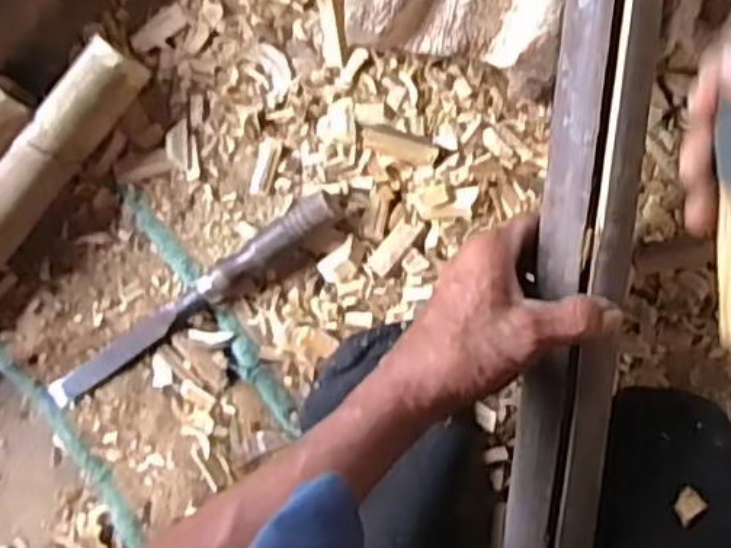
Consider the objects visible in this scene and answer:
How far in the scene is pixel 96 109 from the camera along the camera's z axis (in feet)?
1.788

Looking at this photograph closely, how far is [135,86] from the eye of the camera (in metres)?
0.558

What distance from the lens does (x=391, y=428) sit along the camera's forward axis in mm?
427

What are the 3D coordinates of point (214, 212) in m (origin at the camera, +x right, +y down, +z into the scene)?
(-0.103, -0.045, 0.582)

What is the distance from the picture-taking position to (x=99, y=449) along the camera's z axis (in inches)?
24.22

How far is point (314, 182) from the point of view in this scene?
0.568m

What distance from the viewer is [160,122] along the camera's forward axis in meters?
0.574

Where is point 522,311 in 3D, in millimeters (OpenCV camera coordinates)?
(87, 19, 442)

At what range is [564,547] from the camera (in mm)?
502

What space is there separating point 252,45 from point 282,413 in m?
0.255

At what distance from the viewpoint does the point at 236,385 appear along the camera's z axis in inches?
23.24

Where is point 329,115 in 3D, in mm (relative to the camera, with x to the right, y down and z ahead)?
(-24, -111, 555)

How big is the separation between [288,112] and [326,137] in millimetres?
31

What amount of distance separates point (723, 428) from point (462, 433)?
17.1cm

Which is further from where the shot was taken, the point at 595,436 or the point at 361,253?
the point at 361,253

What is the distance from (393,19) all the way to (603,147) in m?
0.154

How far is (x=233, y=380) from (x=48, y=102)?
22.1cm

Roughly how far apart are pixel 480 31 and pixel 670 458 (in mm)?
306

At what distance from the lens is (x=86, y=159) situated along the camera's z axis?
0.572 meters

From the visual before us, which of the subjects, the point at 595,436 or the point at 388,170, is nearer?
the point at 595,436
